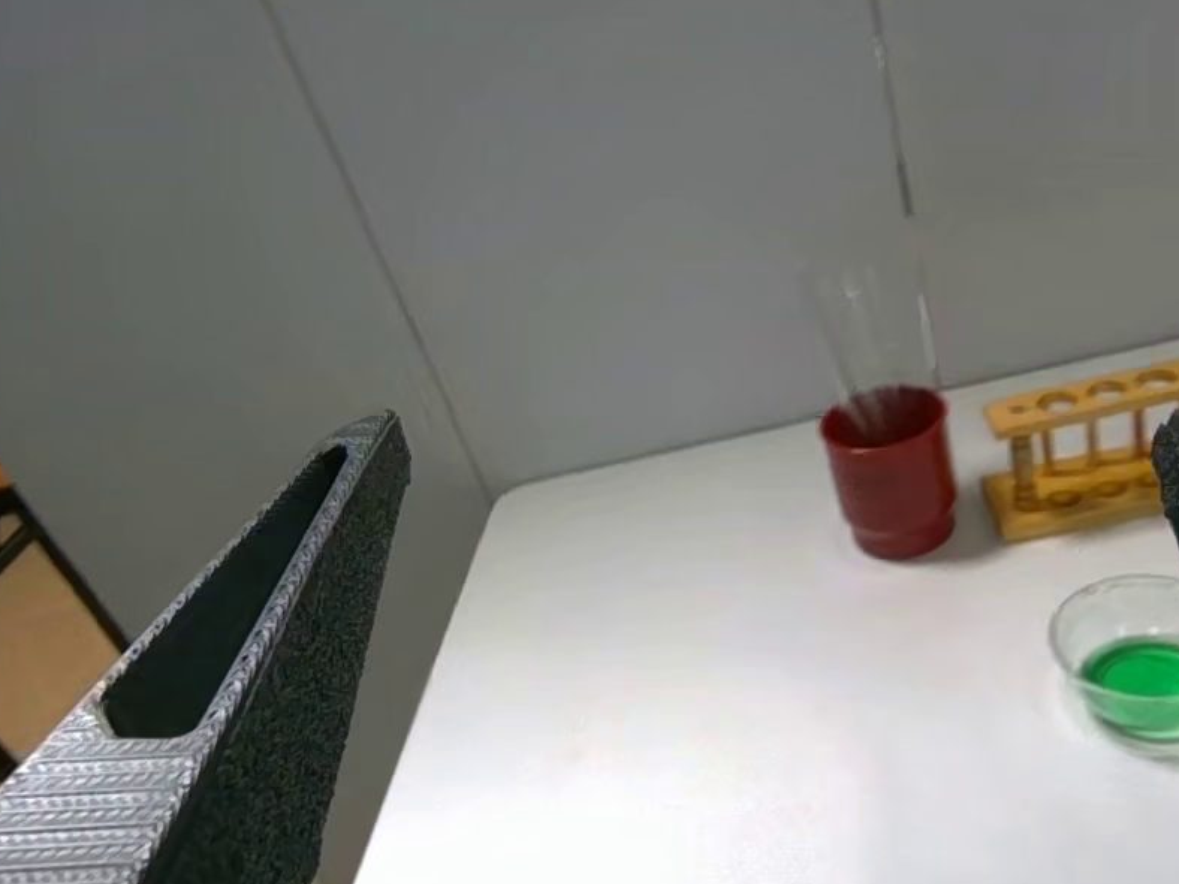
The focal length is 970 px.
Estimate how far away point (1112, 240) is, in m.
0.730
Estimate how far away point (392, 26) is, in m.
0.662
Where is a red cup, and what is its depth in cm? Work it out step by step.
Position in the image: (895, 462)
Endpoints: (879, 405), (919, 554)
Size in the image = √((919 - 879)² + (554 - 405)²) = 154 px
Actual size ≈ 10.0 cm
Depth = focal length × actual size / size in the image = 970 × 10.0 / 154 = 63.0 cm
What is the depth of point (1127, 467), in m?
0.617
